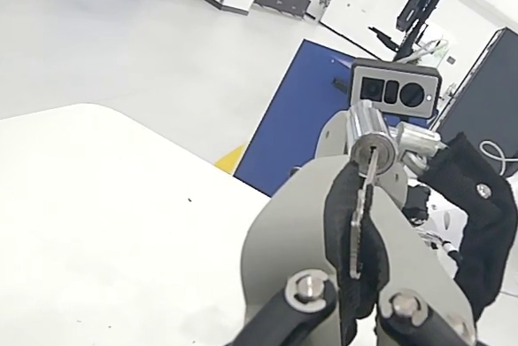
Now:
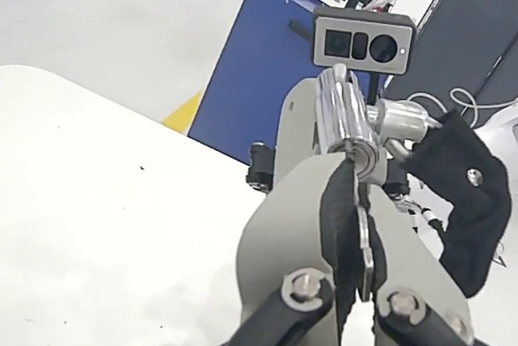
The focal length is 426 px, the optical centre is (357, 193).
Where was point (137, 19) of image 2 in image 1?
[195, 73]
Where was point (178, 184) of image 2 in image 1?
[220, 216]
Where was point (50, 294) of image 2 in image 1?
[99, 300]
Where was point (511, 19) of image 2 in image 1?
out of view
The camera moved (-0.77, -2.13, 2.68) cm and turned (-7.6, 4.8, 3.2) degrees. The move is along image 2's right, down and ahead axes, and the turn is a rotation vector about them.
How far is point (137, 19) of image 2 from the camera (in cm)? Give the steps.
In image 1: (195, 73)
Lens distortion: too large to triangulate
Estimated depth ≈ 292.4 cm
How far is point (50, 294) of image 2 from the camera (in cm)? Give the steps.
In image 1: (99, 300)
Lens distortion: too large to triangulate
Estimated depth ≈ 33.4 cm
